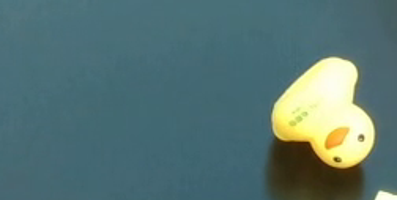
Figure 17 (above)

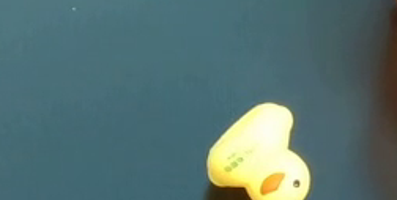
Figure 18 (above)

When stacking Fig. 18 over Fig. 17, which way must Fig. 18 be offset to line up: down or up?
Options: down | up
up
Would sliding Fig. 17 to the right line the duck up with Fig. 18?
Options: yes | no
no
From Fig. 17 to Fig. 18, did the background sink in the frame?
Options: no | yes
yes
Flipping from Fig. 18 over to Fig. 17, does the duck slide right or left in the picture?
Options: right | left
right
